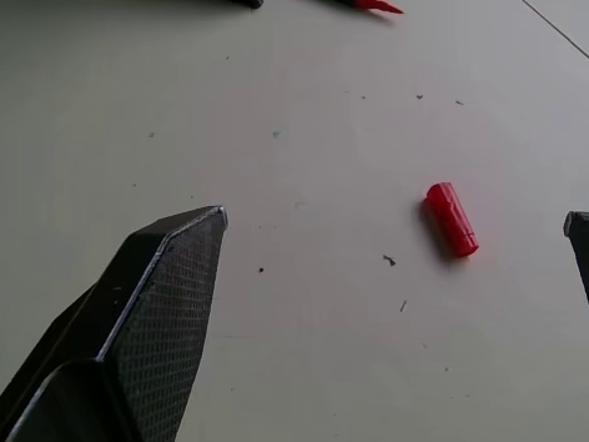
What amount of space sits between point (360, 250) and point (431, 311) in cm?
3.9

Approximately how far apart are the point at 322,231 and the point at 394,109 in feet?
0.289

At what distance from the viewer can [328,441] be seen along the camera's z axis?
6.65 inches

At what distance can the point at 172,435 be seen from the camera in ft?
0.250

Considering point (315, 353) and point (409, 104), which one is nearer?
point (315, 353)

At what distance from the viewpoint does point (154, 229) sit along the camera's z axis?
0.271ft

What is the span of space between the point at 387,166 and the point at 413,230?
0.036 metres

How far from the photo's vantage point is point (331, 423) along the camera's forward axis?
0.564 feet

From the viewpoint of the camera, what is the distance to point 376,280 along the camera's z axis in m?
0.204

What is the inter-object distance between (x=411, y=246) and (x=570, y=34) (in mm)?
213

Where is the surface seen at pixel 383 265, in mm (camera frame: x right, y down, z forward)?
(38, 19, 208)

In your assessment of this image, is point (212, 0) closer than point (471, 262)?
No

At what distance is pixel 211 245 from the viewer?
97mm

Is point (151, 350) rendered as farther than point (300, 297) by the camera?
No

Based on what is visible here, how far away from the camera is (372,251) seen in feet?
0.694

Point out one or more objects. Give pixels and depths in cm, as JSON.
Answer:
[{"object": "tiny red plastic cap", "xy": [451, 220], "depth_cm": 21.3}]

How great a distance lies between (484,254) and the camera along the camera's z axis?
0.707 ft

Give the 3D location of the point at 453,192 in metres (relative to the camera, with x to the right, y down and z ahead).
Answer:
(0.072, -0.013, 0.219)
